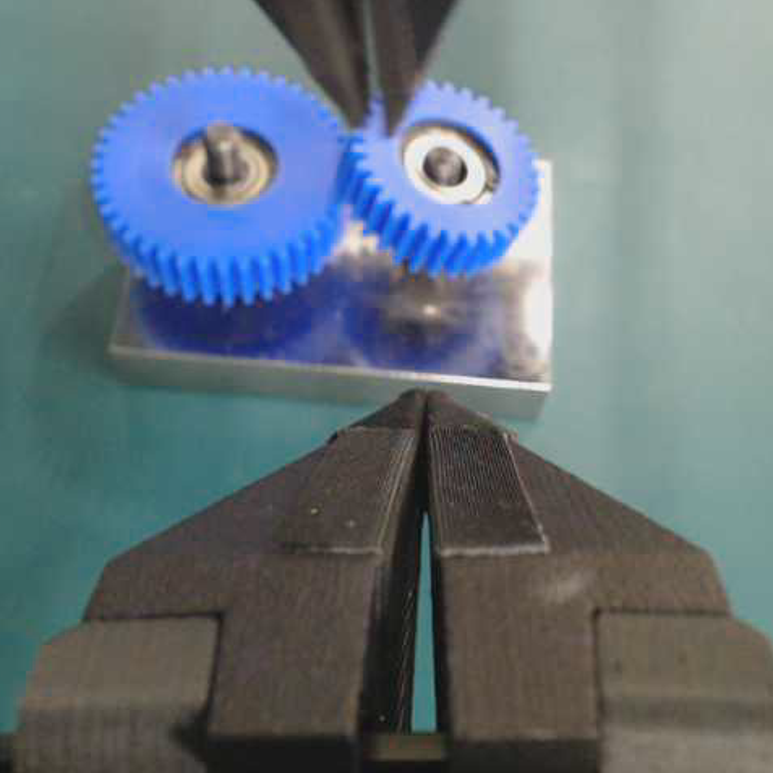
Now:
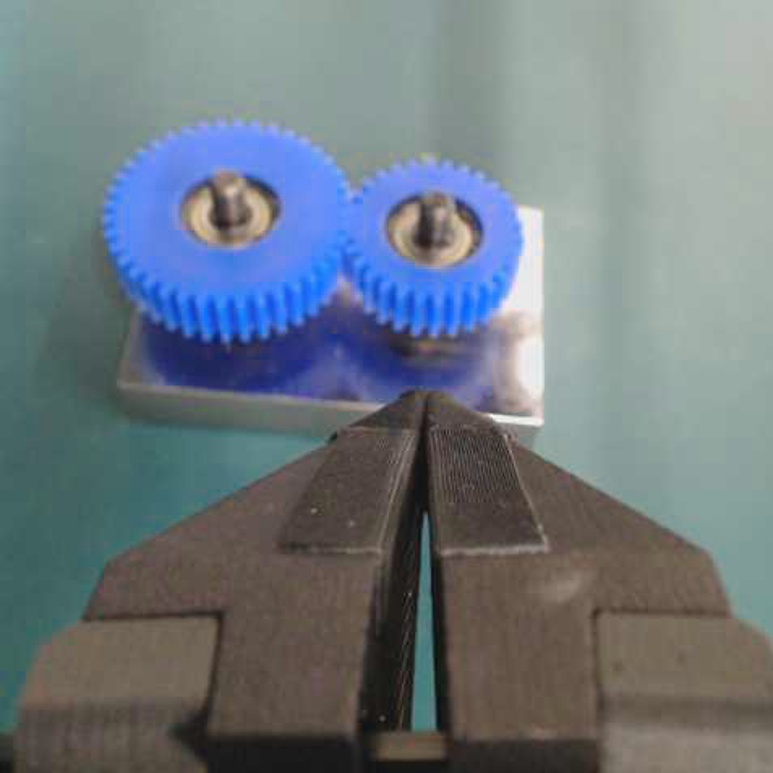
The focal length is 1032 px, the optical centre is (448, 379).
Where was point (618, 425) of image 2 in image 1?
[631, 386]
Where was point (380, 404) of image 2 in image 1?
[384, 368]
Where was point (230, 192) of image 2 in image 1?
[225, 147]
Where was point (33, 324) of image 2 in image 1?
[21, 286]
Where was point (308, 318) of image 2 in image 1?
[311, 278]
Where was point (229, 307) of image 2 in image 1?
[228, 268]
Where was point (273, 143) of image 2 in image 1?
[268, 93]
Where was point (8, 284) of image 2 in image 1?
out of view
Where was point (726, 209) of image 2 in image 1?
[742, 158]
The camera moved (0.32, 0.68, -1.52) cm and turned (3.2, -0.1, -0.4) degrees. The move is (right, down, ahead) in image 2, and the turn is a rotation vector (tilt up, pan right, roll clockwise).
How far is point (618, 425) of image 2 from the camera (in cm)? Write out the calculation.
In image 1: (631, 386)
Lens distortion: small
Corrected for the turn = (631, 386) rotated by (-3.2, 0.1, 0.4) degrees = (633, 445)
Parallax in y = 445 - 425 = 20 px
Pixels from centre = 445 - 379 = 66 px
Depth = (focal length * move down - pixels from centre * move ahead) / parallax = (1032 * 0.68 - 66 * (-1.52)) / 20 = (701.76 - (-100.32)) / 20 = 802.08 / 20 = 40.1 cm
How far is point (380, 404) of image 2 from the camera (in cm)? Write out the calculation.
In image 1: (384, 368)
Lens distortion: small
Corrected for the turn = (384, 368) rotated by (-3.2, 0.1, 0.4) degrees = (386, 425)
Parallax in y = 425 - 404 = 21 px
Pixels from centre = 425 - 379 = 46 px
Depth = (focal length * move down - pixels from centre * move ahead) / parallax = (1032 * 0.68 - 46 * (-1.52)) / 21 = (701.76 - (-69.92)) / 21 = 771.68 / 21 = 36.7 cm
